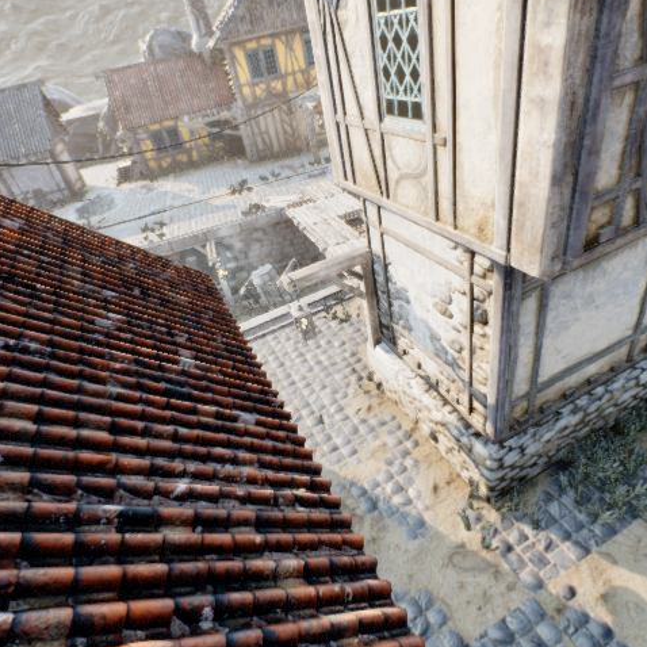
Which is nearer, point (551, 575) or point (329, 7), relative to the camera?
point (329, 7)

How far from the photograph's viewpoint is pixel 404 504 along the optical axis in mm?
6663

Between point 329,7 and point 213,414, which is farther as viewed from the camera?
point 329,7

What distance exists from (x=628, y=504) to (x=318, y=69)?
24.3 ft

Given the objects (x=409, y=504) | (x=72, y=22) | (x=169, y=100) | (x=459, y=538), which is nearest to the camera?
(x=459, y=538)

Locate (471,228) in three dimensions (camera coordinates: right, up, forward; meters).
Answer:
(1.51, 0.97, 4.39)

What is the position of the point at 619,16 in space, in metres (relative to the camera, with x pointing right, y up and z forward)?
(1.93, 2.00, 2.78)

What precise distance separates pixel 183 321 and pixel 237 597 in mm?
3363

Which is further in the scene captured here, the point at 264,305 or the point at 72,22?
the point at 72,22

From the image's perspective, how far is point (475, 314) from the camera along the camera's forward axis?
5267mm

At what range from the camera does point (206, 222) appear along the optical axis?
1816 centimetres

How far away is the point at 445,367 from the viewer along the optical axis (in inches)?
253

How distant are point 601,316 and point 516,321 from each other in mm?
1698

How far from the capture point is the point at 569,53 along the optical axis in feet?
9.33

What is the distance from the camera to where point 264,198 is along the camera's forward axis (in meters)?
19.4

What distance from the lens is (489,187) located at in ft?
12.9

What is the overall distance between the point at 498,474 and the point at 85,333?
5426mm

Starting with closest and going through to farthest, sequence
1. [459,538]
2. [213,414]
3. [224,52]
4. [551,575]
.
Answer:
[213,414] → [551,575] → [459,538] → [224,52]

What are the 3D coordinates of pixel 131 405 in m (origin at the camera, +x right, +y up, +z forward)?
(-1.47, -0.62, 3.33)

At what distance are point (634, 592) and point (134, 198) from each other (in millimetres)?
24835

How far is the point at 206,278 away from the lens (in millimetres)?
7137

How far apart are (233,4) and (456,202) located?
24.0 meters

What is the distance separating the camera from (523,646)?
5049mm
